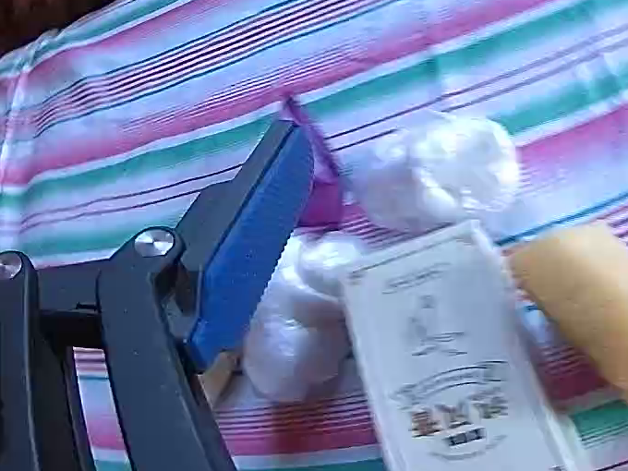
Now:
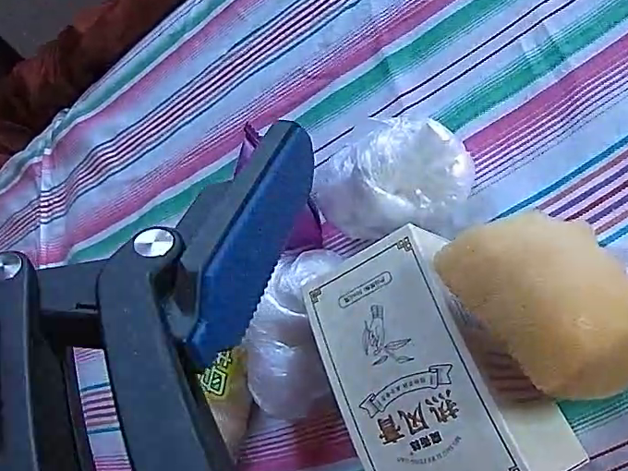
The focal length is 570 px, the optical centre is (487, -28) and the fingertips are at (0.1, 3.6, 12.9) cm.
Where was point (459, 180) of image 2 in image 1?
[503, 187]
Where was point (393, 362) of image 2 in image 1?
[440, 354]
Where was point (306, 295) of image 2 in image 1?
[342, 277]
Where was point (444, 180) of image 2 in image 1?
[492, 184]
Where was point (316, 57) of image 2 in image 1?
[358, 40]
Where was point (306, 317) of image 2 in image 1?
[336, 299]
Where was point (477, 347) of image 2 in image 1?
[532, 346]
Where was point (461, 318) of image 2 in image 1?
[520, 316]
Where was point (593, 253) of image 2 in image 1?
out of view
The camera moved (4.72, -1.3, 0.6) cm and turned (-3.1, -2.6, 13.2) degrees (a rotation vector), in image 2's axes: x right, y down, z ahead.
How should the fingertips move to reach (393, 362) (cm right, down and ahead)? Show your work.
Match in image 1: (440, 354)
Lens distortion: too large to triangulate
Estimated depth ~ 14.5 cm
Right of the camera ~ -2.9 cm
Down from the camera ~ 12.1 cm
Offset = (right, down, depth) - fingertips = (-2.9, 12.1, 14.5) - (0.1, 3.6, 12.9) = (-3.0, 8.5, 1.6) cm
Between the fingers? no
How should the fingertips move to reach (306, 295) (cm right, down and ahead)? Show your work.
Match in image 1: (342, 277)
Lens distortion: too large to triangulate
Estimated depth ~ 17.2 cm
Right of the camera ~ -6.5 cm
Down from the camera ~ 11.5 cm
Offset = (right, down, depth) - fingertips = (-6.5, 11.5, 17.2) - (0.1, 3.6, 12.9) = (-6.6, 7.9, 4.3) cm
Between the fingers? no
